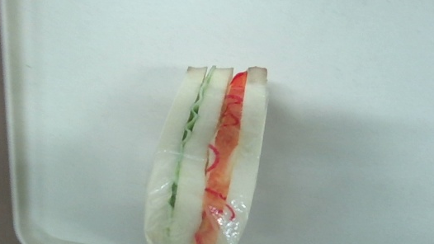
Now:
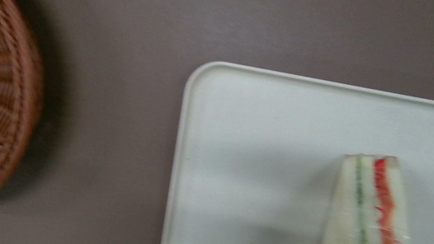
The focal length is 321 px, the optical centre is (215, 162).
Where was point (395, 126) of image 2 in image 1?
[317, 2]
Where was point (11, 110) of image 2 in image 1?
out of view
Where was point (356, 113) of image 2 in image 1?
out of view
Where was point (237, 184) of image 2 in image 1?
[107, 102]
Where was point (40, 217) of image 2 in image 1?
out of view
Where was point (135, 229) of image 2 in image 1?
out of view
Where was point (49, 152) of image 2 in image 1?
out of view
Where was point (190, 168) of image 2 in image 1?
[37, 83]
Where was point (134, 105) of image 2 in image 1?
out of view
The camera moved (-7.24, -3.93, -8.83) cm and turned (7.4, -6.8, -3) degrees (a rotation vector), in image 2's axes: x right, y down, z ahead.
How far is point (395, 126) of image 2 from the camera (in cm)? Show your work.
Same point in image 1: (317, 2)
Lens distortion: small
Corrected for the turn = (317, 2) rotated by (-7.4, 6.8, 3) degrees = (361, 51)
Parallax in y = 51 − 126 = -75 px
Pixels from centre = 51 − 162 = -111 px
Depth = (focal length × move down − pixels from centre × move ahead) / parallax = (321 × (-3.93) − (-111) × (-8.83)) / (-75) = (-1261.53 − 980.13) / (-75) = -2241.66 / (-75) = 29.9 cm
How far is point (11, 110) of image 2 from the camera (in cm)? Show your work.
Same point in image 1: out of view, so can't triangulate
Depth by eye ≈ 34.8 cm
